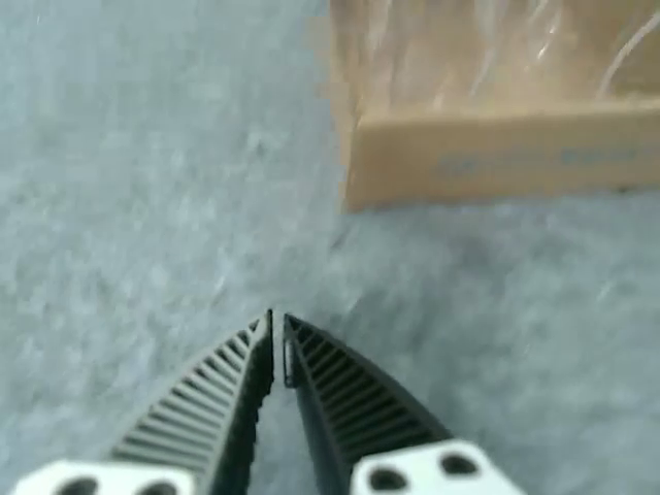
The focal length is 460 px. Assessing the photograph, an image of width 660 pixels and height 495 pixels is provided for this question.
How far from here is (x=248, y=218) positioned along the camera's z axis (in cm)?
20.2

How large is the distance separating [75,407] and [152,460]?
0.364ft

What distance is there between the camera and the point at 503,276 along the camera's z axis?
0.18 m

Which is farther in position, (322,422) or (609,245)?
(609,245)

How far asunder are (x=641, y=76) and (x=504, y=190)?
100 millimetres

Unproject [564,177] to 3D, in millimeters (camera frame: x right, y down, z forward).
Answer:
(104, -32, 206)

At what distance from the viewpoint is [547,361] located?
0.547 ft

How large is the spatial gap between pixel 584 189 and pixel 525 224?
1.41 inches

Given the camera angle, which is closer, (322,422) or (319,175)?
(322,422)

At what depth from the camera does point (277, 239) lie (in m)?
0.19

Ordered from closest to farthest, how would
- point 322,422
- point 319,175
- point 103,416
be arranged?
point 322,422 → point 103,416 → point 319,175

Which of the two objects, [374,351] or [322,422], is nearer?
[322,422]

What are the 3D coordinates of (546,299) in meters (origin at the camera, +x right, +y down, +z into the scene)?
(0.083, 0.019, 0.178)

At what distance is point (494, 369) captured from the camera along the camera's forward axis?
16.6 cm

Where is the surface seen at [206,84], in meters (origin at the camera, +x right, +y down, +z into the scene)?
(-0.064, -0.088, 0.246)

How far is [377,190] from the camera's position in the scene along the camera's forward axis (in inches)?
8.02

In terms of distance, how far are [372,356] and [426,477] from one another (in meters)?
0.10

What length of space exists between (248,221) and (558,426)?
14.0 centimetres

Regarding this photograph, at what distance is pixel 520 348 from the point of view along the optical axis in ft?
0.56

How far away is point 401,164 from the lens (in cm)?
19.2

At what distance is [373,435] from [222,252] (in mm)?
125

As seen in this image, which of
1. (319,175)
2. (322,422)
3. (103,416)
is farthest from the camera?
(319,175)

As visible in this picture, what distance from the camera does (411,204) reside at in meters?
0.20
